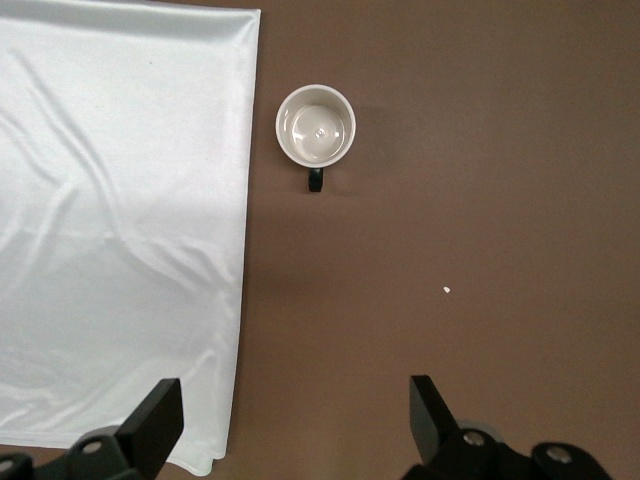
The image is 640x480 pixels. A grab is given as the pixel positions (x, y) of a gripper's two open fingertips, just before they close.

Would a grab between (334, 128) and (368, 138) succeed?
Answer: Yes

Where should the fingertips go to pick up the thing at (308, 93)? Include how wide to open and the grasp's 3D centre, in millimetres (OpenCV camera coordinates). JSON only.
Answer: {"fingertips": [[337, 117], [357, 105]], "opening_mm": 28, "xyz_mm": [31, -159, 474]}

